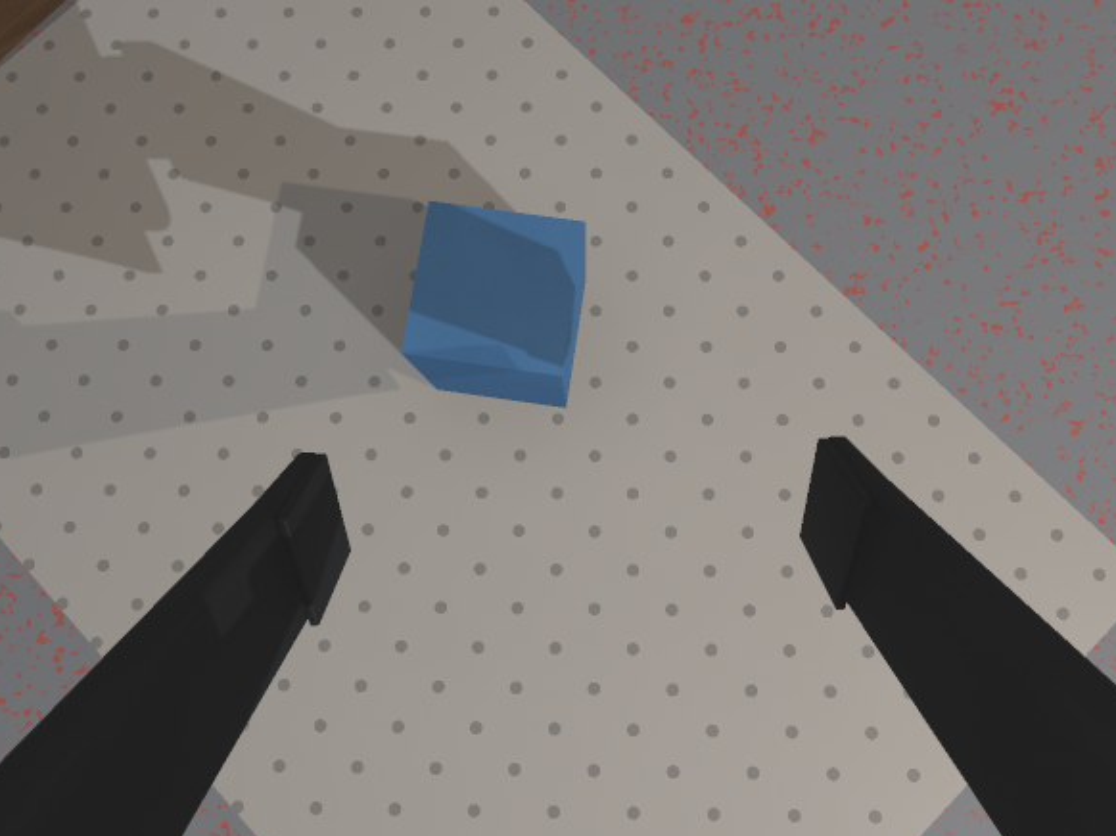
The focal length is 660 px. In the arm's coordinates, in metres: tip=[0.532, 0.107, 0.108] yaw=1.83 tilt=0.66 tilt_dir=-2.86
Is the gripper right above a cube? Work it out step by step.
Cube: pixel (497, 303)
Spot straight below the gripper: (578, 513)
Gap right in the image ≈ -0.021 m
Gap up in the image ≈ 0.058 m
Image right, in the arm's axes = (cos(yaw), sin(yaw)) = (cos(1.83), sin(1.83)) = (-0.256, 0.967)
Image up, in the arm's axes = (-sin(yaw), cos(yaw)) = (-0.967, -0.256)
Move = gap right · image right + gap up · image up = -0.021 · (-0.256, 0.967) + 0.058 · (-0.967, -0.256) = (-0.051, -0.035) m
Target = tip + move = (0.532, 0.107) + (-0.051, -0.035) = (0.481, 0.072) m
Distance to move = √((-0.051)² + (-0.035)²) = 0.062 m
Lined up (within 0.02 m)? 0.062 ≥ 0.02, so no
